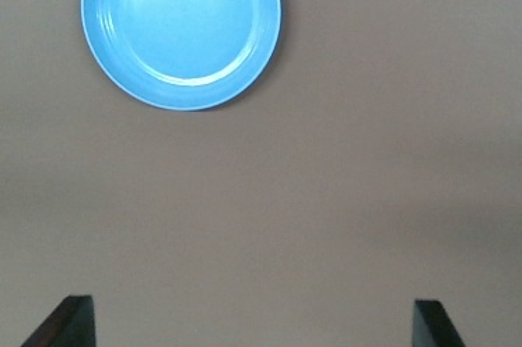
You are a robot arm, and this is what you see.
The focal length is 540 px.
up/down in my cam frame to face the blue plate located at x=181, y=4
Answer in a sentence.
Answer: Head up to aim at the blue plate located at x=181, y=4.
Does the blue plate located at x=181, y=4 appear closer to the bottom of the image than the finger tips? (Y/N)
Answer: N.
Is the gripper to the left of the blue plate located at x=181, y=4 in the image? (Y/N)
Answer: N
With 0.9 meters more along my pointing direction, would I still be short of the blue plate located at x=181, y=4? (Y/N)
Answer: N
